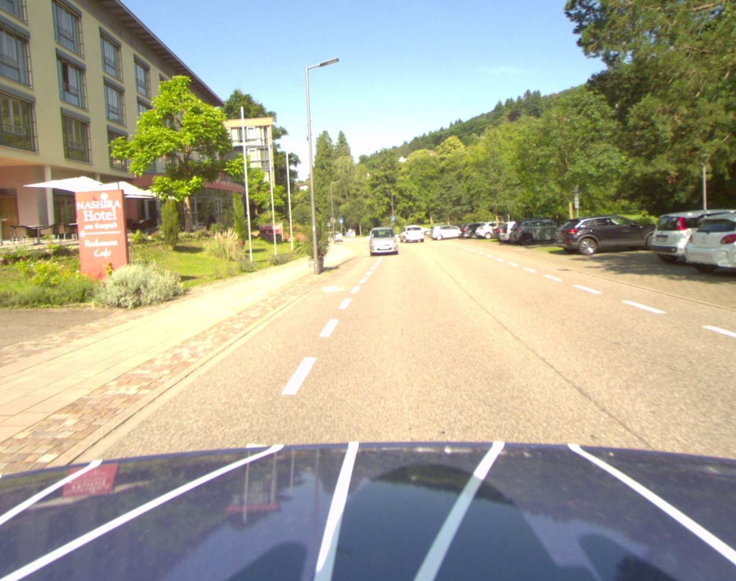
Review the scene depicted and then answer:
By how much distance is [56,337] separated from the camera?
7202 mm

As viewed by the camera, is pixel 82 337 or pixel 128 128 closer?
pixel 82 337

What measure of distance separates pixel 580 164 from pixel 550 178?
2088 millimetres

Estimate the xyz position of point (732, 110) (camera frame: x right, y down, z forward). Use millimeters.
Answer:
(7312, -3635, 8426)

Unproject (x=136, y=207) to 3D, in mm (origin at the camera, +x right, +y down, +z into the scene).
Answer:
(-15543, -5574, 27631)

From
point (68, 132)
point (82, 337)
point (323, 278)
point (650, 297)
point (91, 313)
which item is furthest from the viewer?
point (68, 132)

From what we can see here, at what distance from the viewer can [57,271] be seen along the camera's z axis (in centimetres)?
1170

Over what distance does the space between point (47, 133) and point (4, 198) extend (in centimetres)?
370

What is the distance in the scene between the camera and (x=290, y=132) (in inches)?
2739

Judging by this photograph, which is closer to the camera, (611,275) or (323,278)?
(611,275)

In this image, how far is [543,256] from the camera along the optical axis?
1894cm

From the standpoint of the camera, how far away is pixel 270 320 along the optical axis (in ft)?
26.2

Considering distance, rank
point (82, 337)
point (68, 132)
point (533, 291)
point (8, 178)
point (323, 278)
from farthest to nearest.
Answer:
point (68, 132) > point (8, 178) > point (323, 278) > point (533, 291) > point (82, 337)

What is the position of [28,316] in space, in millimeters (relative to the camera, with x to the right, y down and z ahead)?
(-6728, 486, 8415)

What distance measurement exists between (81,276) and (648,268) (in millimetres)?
16549

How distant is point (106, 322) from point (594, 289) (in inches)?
418

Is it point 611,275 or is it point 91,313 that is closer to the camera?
point 91,313

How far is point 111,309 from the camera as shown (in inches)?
339

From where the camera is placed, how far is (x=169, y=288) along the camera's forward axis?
32.1ft

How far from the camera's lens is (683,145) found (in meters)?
21.7

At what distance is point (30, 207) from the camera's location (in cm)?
1925

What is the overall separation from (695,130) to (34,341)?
98.0 feet

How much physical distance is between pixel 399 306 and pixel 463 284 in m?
3.58
